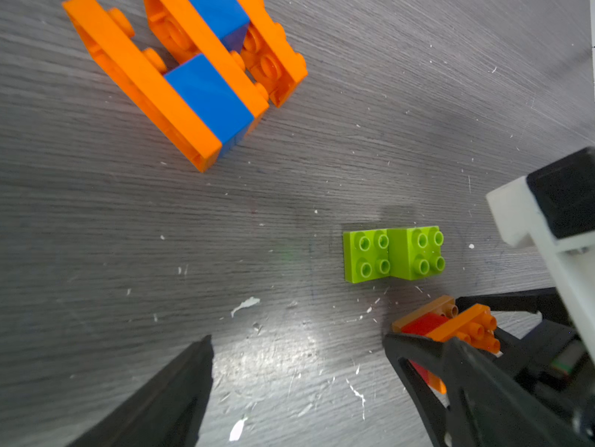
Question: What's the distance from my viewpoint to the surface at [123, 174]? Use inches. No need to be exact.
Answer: 5 in.

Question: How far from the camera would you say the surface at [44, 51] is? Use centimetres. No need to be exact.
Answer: 11 cm.

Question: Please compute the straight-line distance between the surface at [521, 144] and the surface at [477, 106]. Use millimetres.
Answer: 95 mm.

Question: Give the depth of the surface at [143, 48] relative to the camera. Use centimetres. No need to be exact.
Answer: 13 cm.

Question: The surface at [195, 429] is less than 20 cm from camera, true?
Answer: Yep.

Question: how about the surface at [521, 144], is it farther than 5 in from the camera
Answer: Yep.

